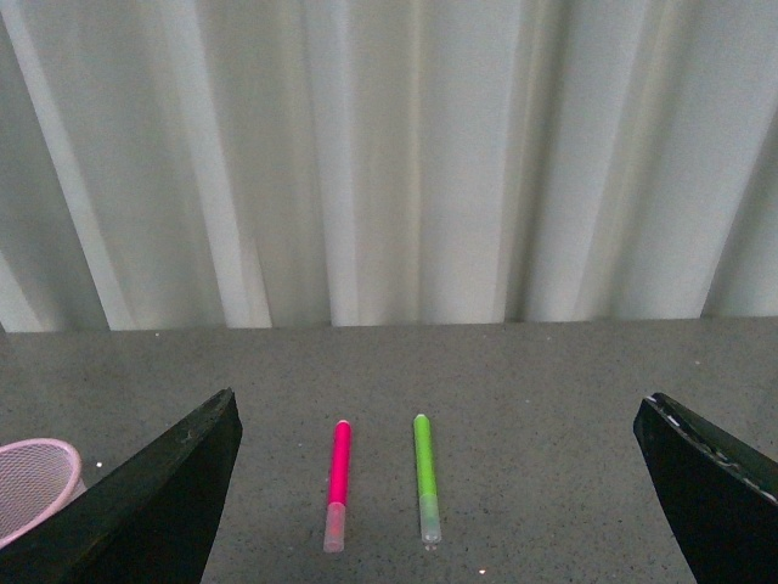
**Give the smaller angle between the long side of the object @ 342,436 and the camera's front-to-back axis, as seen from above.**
about 0 deg

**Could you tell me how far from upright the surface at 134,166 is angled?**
about 6 deg

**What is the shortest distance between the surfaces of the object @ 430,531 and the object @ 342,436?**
about 6 cm

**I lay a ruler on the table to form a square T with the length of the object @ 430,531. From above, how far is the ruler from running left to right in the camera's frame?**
about 0 deg

